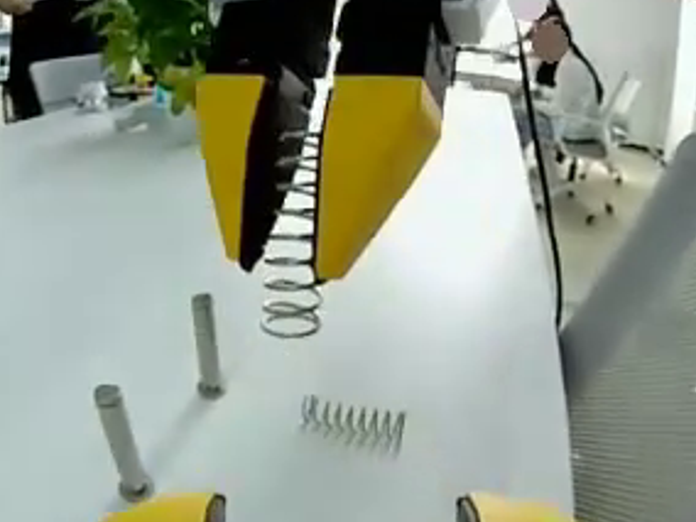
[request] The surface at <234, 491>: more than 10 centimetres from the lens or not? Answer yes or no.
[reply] Yes.
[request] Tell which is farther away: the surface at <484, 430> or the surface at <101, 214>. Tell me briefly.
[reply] My answer is the surface at <101, 214>.
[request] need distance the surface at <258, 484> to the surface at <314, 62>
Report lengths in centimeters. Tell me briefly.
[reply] My estimate is 17.7 centimetres.
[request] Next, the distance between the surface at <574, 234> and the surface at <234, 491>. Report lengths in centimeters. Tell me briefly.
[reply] That's roughly 305.8 centimetres.
